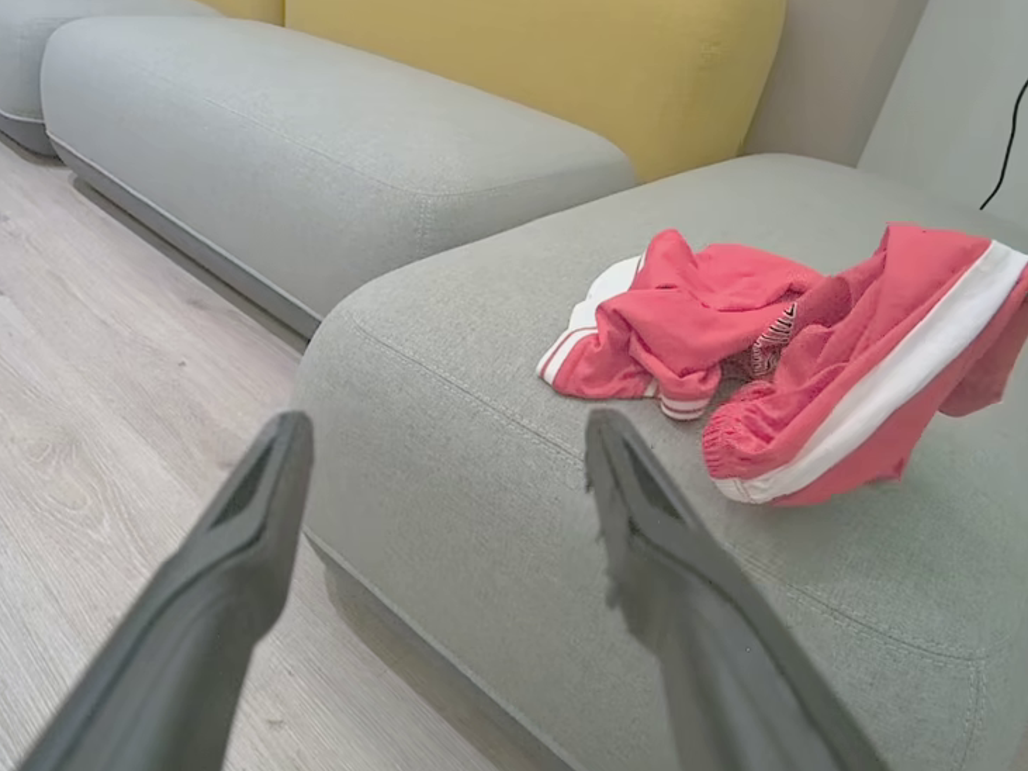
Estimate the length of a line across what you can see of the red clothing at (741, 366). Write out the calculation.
Physical size: about 26.5 cm
Edges: (539, 372), (1014, 360)
Size in the image = sqrt((1014 - 539)^2 + (372 - 360)^2) = 475 px
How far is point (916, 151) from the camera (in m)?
1.406
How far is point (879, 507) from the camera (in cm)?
41.6
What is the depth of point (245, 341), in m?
1.102
